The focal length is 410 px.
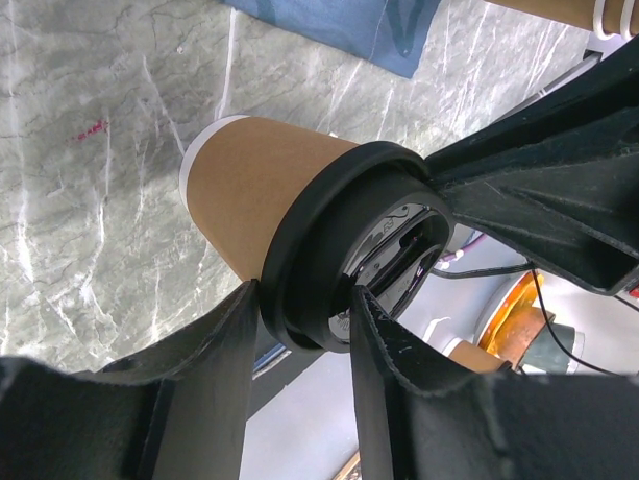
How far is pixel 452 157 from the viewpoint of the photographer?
163 millimetres

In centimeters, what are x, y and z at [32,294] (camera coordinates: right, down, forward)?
(-12.1, 2.3, 17.0)

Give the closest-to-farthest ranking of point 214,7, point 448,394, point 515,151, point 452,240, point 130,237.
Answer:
1. point 448,394
2. point 515,151
3. point 214,7
4. point 130,237
5. point 452,240

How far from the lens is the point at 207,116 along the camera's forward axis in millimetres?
187

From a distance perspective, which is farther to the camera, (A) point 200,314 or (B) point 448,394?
(A) point 200,314

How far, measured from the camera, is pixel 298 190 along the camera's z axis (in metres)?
0.132

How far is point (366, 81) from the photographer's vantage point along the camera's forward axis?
24.9 cm

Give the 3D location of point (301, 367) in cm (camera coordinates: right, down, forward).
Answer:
(-1.5, 11.1, 35.3)

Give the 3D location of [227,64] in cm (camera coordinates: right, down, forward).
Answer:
(-4.1, -7.8, 18.2)

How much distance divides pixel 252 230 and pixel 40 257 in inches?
3.73

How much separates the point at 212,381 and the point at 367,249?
69 millimetres

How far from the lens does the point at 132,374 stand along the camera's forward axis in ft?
0.216

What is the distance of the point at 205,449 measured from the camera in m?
0.079

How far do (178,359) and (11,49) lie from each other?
12.1 cm

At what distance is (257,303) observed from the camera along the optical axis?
0.136 meters

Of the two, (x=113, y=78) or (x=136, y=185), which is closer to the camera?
(x=113, y=78)

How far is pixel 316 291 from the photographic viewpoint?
0.129m

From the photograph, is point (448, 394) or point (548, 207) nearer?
point (448, 394)

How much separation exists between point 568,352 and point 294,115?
65.3 centimetres

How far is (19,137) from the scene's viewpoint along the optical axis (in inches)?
5.55

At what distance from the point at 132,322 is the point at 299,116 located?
0.466ft

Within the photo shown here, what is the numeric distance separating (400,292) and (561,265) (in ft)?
0.201

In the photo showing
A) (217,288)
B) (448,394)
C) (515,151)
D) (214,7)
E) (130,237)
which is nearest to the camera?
(448,394)
